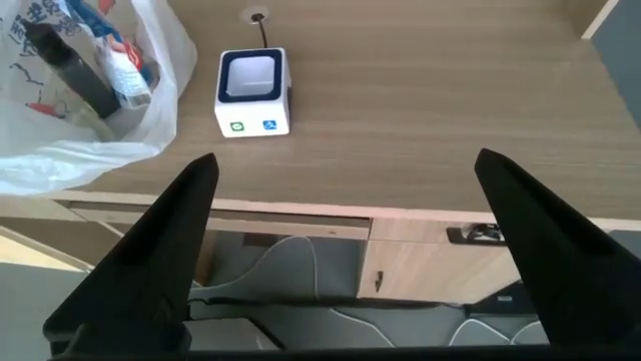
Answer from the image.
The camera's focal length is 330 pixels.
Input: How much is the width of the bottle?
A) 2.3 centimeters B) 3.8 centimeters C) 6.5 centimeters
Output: B
